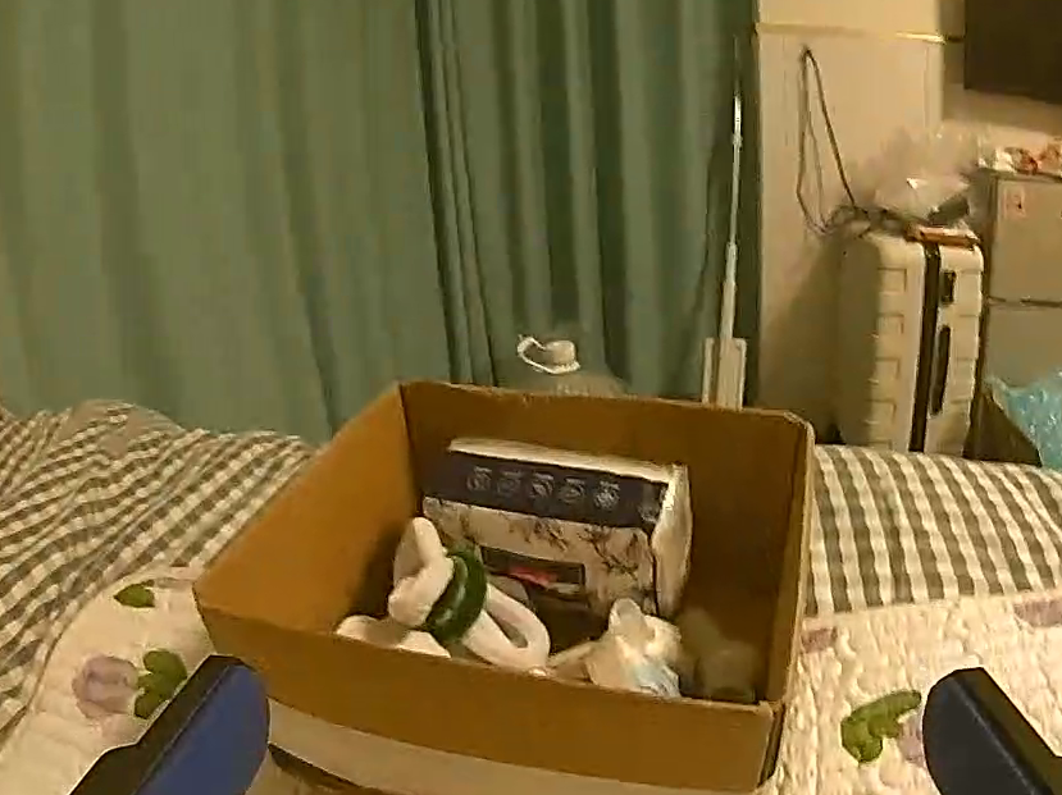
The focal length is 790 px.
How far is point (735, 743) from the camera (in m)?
0.231
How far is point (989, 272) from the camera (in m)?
1.633
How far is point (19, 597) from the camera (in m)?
0.389
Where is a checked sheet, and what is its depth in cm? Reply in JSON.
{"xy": [24, 515], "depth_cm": 45.3}
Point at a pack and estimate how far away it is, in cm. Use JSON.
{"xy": [563, 521], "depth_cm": 34.8}
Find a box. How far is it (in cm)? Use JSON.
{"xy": [524, 720], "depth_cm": 24.5}
